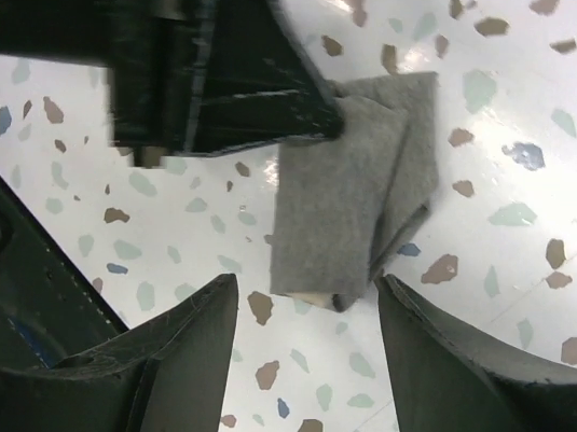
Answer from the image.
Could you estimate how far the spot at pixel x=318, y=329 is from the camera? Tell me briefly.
In this image, the depth of the spot at pixel x=318, y=329 is roughly 0.231 meters.
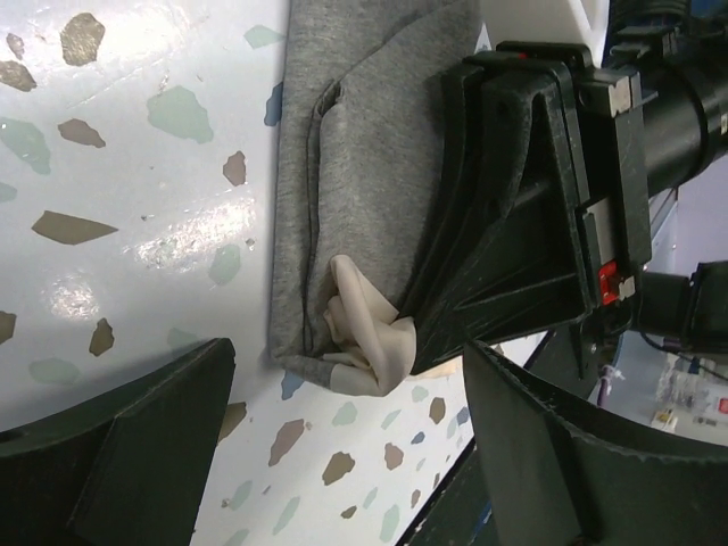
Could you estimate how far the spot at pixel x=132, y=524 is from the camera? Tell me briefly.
In this image, the depth of the spot at pixel x=132, y=524 is roughly 0.084 meters.
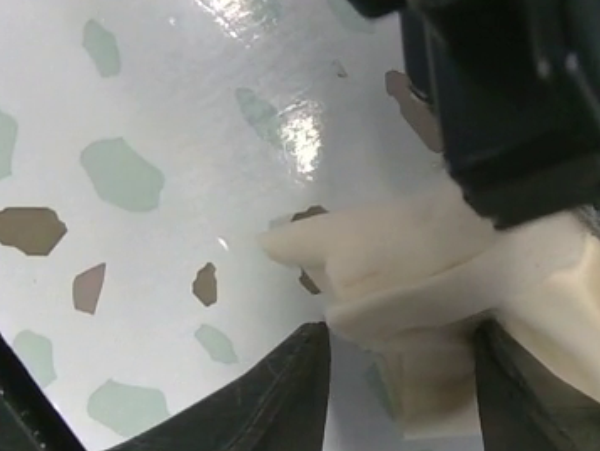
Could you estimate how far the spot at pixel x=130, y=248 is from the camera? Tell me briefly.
In this image, the depth of the spot at pixel x=130, y=248 is roughly 0.159 meters.
